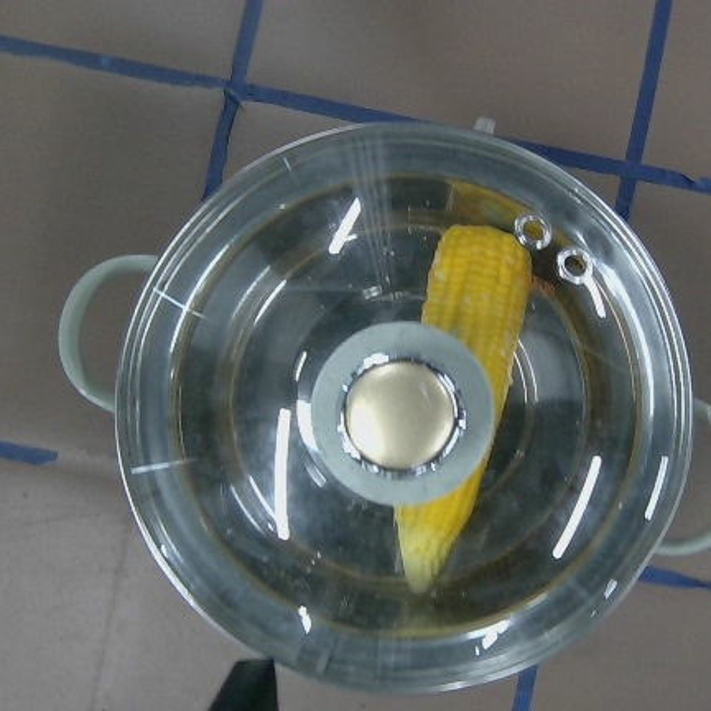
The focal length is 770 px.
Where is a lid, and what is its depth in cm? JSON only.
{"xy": [282, 427], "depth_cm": 41.3}
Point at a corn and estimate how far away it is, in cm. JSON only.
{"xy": [479, 287], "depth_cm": 35.6}
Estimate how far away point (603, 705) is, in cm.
45.5
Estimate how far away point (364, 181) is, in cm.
33.3
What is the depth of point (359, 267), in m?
0.402
